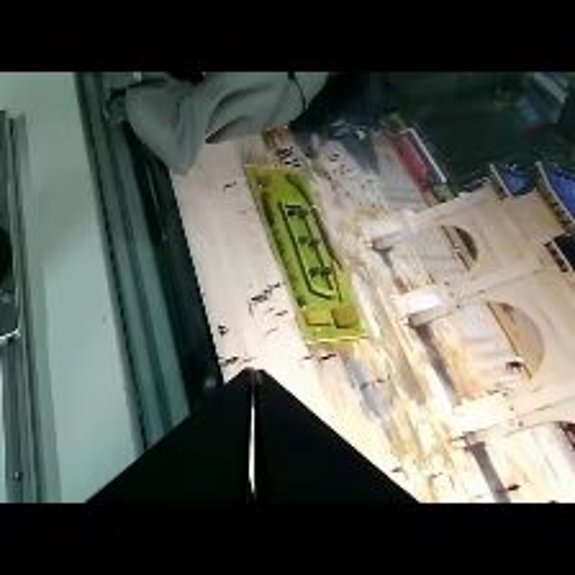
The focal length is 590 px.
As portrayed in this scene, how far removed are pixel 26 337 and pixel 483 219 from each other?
0.393 metres

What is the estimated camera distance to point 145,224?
562mm

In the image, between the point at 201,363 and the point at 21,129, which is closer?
the point at 201,363

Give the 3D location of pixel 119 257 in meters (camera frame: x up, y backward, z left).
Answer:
(0.057, -0.551, 0.122)

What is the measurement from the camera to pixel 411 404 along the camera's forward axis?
396 mm

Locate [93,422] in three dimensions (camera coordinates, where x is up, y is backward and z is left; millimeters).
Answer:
(-83, -474, 125)

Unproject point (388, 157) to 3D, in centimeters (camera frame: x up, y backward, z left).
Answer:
(13.8, -50.4, -11.9)

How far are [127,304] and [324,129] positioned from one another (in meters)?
0.238

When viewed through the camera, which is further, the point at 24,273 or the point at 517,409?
the point at 24,273

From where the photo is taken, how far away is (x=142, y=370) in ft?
1.586

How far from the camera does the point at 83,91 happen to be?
27.39 inches

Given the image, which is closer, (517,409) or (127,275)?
(517,409)

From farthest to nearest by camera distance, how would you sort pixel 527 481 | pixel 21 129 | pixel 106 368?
pixel 21 129, pixel 106 368, pixel 527 481

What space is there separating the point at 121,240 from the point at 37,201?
132 millimetres

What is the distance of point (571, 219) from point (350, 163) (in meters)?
0.178

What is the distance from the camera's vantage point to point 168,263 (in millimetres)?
532

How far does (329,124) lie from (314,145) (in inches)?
1.06

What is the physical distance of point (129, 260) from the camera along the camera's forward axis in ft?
1.786

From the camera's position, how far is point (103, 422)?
471 millimetres

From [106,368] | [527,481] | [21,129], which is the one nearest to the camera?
[527,481]

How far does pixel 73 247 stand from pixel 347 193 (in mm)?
269

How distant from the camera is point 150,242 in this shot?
549mm

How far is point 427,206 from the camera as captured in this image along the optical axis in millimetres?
471
